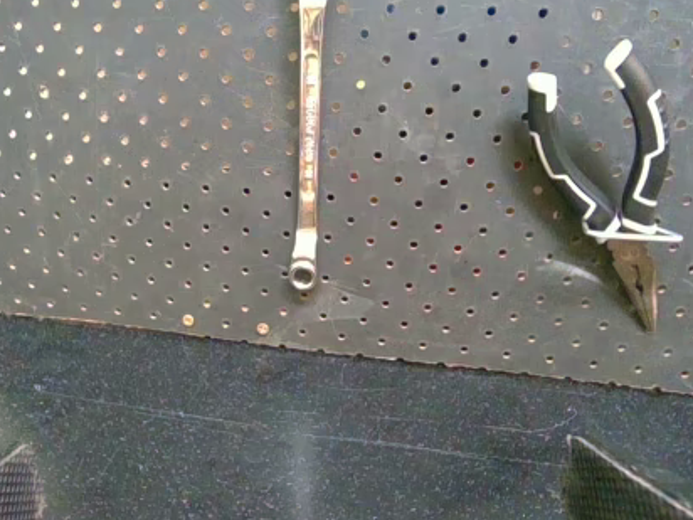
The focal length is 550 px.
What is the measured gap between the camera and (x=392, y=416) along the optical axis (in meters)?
0.320

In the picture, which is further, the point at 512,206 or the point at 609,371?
the point at 609,371

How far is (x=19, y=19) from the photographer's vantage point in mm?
310

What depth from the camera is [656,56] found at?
0.297m

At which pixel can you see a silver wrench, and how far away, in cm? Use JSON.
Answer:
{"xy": [306, 128], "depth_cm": 31.2}

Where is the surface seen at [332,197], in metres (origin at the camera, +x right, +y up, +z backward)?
(-0.010, 0.037, -0.333)

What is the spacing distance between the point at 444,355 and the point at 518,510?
10.9 centimetres

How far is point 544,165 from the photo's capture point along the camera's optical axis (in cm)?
30.3

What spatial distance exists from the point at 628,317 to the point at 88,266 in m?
0.347

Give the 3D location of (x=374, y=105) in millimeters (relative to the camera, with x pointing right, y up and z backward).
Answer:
(15, 87, -314)

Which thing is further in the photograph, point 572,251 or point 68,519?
point 572,251

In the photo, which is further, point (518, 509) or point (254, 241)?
point (254, 241)

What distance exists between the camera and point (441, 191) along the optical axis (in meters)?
0.327

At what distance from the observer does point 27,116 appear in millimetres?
329

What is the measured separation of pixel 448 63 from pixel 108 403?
274 millimetres

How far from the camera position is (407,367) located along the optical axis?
35.9 centimetres

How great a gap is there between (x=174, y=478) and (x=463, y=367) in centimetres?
19.3

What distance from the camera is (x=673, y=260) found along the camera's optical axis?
1.080 feet
